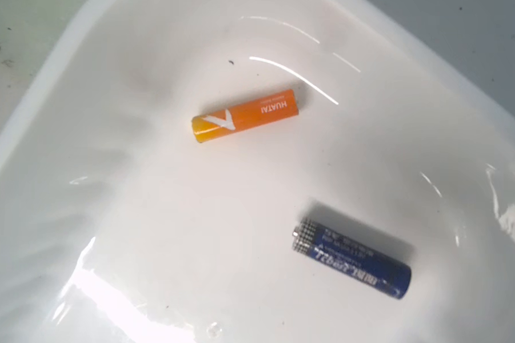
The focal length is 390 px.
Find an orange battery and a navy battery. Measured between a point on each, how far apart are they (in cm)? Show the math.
Orange battery: pixel (245, 116), depth ≈ 15.5 cm
Navy battery: pixel (352, 259), depth ≈ 15.7 cm
Difference across the image ≈ 6.9 cm
Depth difference = 15.7 - 15.5 = 0.2 cm
Straight-line distance = √(difference across the image² + depth difference²) = √(6.9² + 0.2²) = 6.9 cm
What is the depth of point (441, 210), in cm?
16.0
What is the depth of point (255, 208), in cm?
16.3
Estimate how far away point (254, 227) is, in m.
0.164
